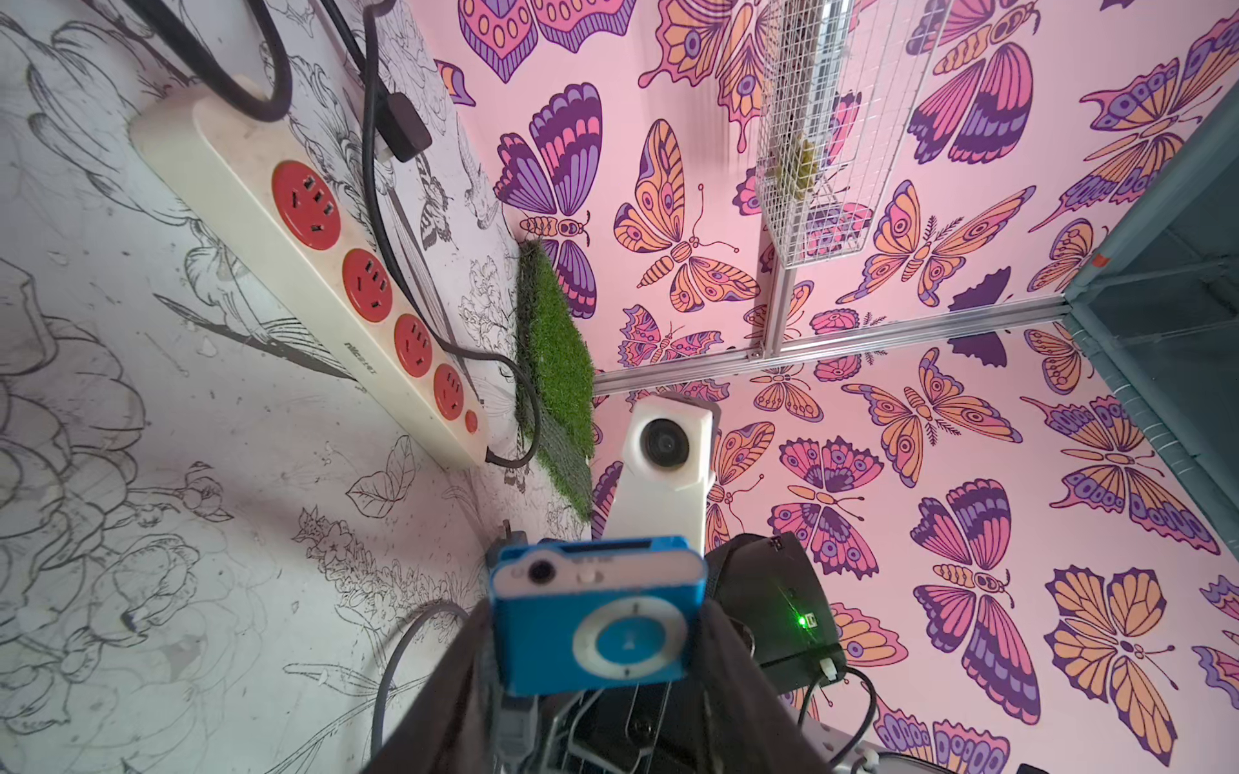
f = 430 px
the cream power strip - width: 0.053 m
the cream power strip range from camera: 0.167 m
